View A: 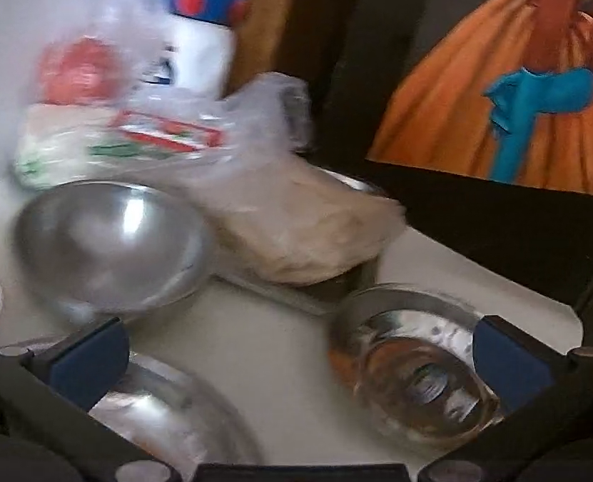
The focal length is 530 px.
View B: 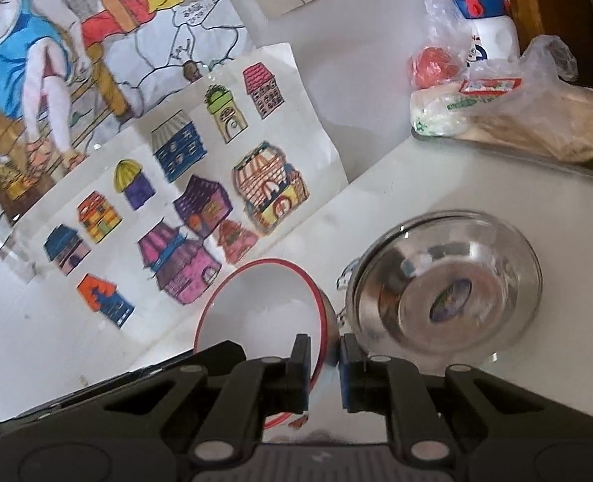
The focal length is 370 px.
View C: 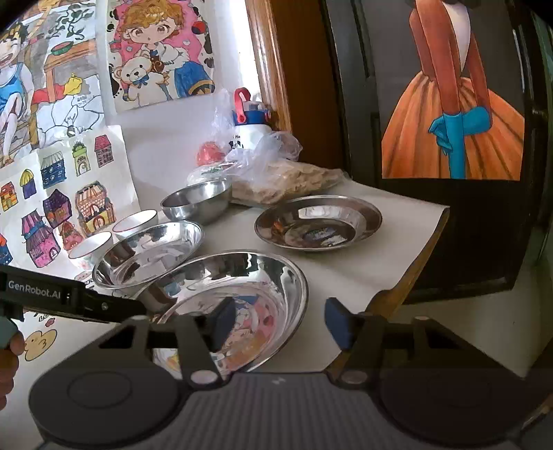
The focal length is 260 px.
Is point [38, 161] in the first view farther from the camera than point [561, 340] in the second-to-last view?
Yes.
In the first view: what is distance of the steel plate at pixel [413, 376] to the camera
About 35.3 cm.
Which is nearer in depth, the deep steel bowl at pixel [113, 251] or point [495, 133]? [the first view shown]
The deep steel bowl at pixel [113, 251].
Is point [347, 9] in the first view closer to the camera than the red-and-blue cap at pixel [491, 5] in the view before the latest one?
No.
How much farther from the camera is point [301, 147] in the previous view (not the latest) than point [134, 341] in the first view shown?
14.2 cm.
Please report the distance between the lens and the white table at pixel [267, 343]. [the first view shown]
About 34.3 cm.
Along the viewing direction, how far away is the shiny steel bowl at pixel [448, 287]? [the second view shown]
About 30.1 cm.
